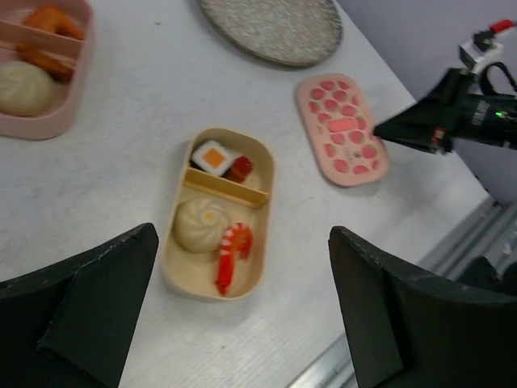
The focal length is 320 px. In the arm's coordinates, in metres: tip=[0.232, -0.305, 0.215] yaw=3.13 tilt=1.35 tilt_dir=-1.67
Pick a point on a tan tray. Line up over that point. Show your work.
Tan tray: pixel (191, 272)
Going straight down, the gripper lands at: (178, 289)
Error right in the picture ~ 0.016 m
Error up in the picture ~ 0.022 m
Picture right, in the arm's axes = (cos(yaw), sin(yaw)) = (cos(3.13), sin(3.13)) = (-1.000, 0.012)
Picture up, in the arm's axes = (-sin(yaw), cos(yaw)) = (-0.012, -1.000)
Move = error right * picture right + error up * picture up = 0.016 * (-1.000, 0.012) + 0.022 * (-0.012, -1.000) = (-0.016, -0.022) m
Target = tip + move = (0.232, -0.305) + (-0.016, -0.022) = (0.216, -0.327) m
Length of the move = sqrt((-0.016)**2 + (-0.022)**2) = 0.027 m
Lined up to begin with (within 0.02 m)? 0.027 >= 0.02, so no
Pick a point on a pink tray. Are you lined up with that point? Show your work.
Pink tray: pixel (352, 158)
Going straight down, the gripper lands at: (178, 289)
Error right in the picture ~ 0.226 m
Error up in the picture ~ 0.199 m
Picture right, in the arm's axes = (cos(yaw), sin(yaw)) = (cos(3.13), sin(3.13)) = (-1.000, 0.012)
Picture up, in the arm's axes = (-sin(yaw), cos(yaw)) = (-0.012, -1.000)
Move = error right * picture right + error up * picture up = 0.226 * (-1.000, 0.012) + 0.199 * (-0.012, -1.000) = (-0.228, -0.196) m
Target = tip + move = (0.232, -0.305) + (-0.228, -0.196) = (0.004, -0.501) m
Length of the move = sqrt((-0.228)**2 + (-0.196)**2) = 0.301 m
Lined up (within 0.02 m)? 0.301 >= 0.02, so no
